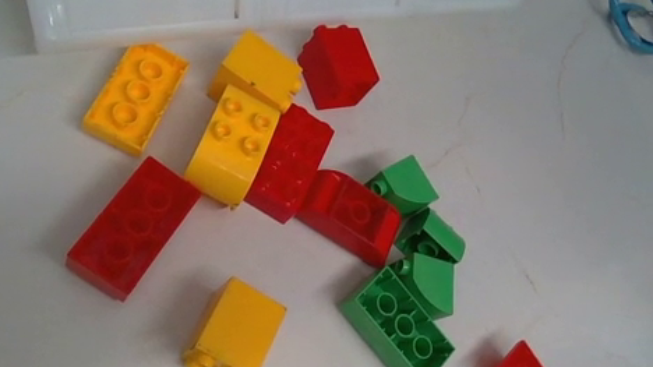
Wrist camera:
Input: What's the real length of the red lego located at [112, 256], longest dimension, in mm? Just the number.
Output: 64
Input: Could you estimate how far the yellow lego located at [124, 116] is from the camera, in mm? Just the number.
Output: 282
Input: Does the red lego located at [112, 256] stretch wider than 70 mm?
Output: no
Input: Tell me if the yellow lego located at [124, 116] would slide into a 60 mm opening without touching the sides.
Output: yes
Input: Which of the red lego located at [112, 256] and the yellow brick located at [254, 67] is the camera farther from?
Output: yellow brick
